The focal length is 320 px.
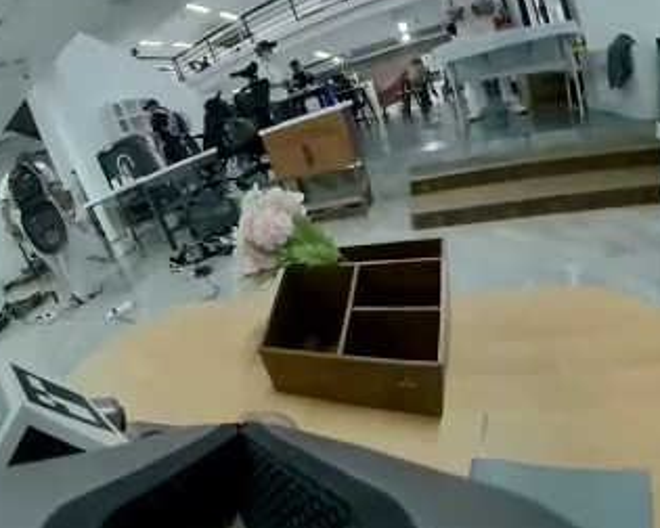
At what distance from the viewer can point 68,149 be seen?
2.737 meters

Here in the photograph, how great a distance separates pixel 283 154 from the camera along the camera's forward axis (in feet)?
6.744

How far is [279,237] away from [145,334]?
16.44 inches

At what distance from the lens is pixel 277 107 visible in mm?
3033

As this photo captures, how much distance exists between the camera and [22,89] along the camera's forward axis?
98.98 inches

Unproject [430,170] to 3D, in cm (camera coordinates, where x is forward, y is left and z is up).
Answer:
(202.6, -65.1, 58.4)

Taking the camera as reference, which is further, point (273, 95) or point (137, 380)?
point (273, 95)

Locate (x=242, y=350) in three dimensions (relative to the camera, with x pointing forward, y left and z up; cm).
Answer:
(43.9, 12.5, -12.8)

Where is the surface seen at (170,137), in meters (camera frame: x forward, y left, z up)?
(3.601, 2.003, 1.700)

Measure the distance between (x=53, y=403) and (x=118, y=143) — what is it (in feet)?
12.385

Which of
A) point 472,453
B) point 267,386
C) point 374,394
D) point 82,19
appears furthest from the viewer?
point 82,19

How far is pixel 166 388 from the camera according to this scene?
0.392m

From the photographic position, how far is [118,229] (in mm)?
3197

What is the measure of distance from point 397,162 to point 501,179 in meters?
0.721

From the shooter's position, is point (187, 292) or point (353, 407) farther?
point (187, 292)

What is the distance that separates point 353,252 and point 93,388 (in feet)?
1.569

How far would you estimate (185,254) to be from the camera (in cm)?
227.9

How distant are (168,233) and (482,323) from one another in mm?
2862

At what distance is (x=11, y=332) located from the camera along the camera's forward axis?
191.3 cm

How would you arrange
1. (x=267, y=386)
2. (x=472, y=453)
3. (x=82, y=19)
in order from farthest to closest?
(x=82, y=19) > (x=267, y=386) > (x=472, y=453)

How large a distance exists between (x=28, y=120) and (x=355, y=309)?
5805 mm

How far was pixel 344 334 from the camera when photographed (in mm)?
311

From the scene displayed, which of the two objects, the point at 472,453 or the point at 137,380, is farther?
the point at 137,380
